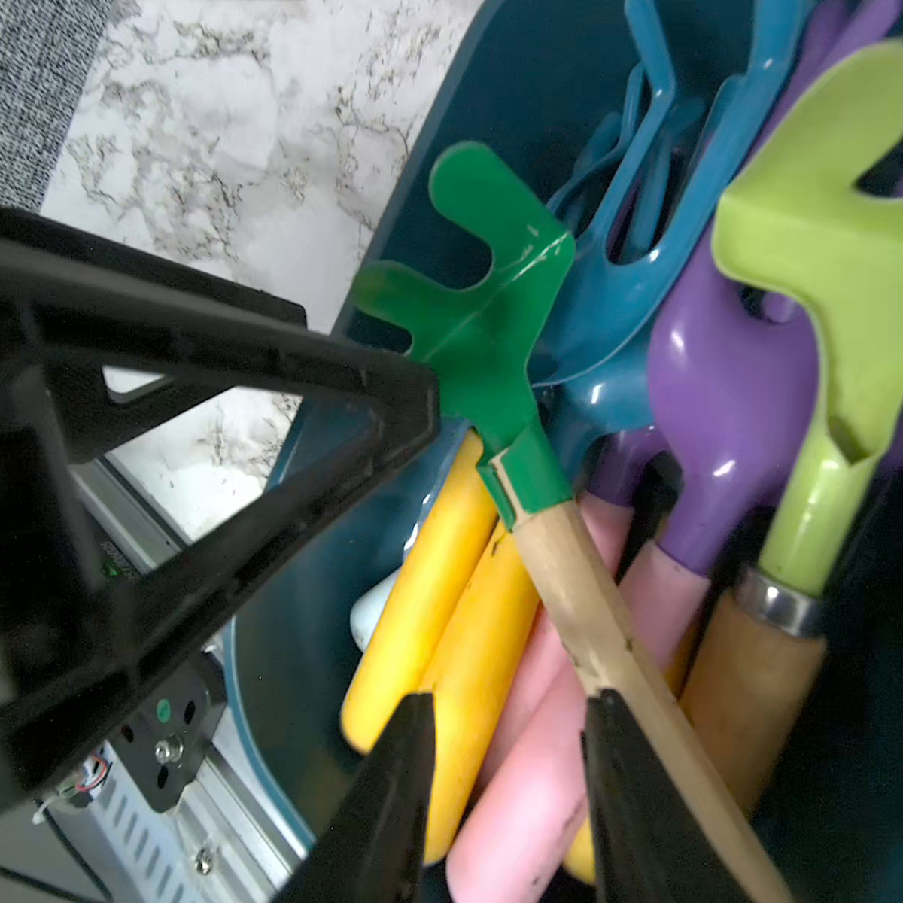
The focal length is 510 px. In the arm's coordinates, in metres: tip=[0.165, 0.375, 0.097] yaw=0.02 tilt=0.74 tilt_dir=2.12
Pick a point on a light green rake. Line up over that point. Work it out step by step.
Light green rake: pixel (901, 257)
Spot straight below the gripper: (570, 675)
Offset right in the image ≈ 0.072 m
Offset up in the image ≈ 0.082 m
Image right, in the arm's axes = (cos(yaw), sin(yaw)) = (cos(0.02), sin(0.02)) = (1.000, 0.020)
Image up, in the arm's axes = (-sin(yaw), cos(yaw)) = (-0.020, 1.000)
Move = offset right × image right + offset up × image up = 0.072 × (1.000, 0.020) + 0.082 × (-0.020, 1.000) = (0.070, 0.083) m
New position = tip + move = (0.165, 0.375) + (0.070, 0.083) = (0.235, 0.458) m
Distance to move = √(0.070² + 0.083²) = 0.109 m
Lined up to begin with (within 0.02 m)? 0.109 ≥ 0.02, so no
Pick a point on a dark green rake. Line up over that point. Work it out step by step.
Dark green rake: pixel (491, 314)
Spot straight below the gripper: (570, 675)
Offset right in the image ≈ -0.009 m
Offset up in the image ≈ 0.080 m
Image right, in the arm's axes = (cos(yaw), sin(yaw)) = (cos(0.02), sin(0.02)) = (1.000, 0.020)
Image up, in the arm's axes = (-sin(yaw), cos(yaw)) = (-0.020, 1.000)
Move = offset right × image right + offset up × image up = -0.009 × (1.000, 0.020) + 0.080 × (-0.020, 1.000) = (-0.011, 0.080) m
New position = tip + move = (0.165, 0.375) + (-0.011, 0.080) = (0.154, 0.455) m
Distance to move = √((-0.011)² + 0.080²) = 0.081 m
Lined up to begin with (within 0.02 m)? 0.081 ≥ 0.02, so no
